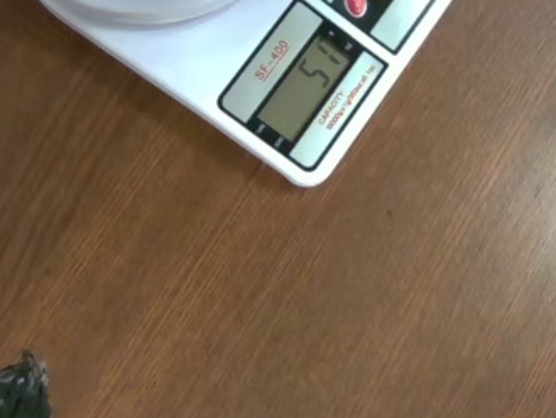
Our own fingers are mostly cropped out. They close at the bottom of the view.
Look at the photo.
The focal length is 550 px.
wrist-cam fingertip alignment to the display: Right 0.003 m / up 0.014 m.
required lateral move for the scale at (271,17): Left.
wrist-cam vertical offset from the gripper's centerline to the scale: Up 0.038 m.
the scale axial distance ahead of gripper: 0.206 m.
